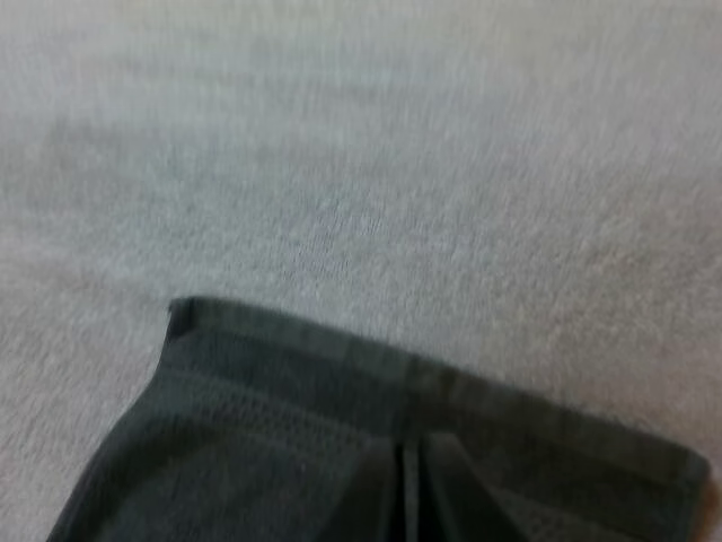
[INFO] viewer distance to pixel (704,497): 12 in
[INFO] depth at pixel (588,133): 14 in
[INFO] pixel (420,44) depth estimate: 16 in
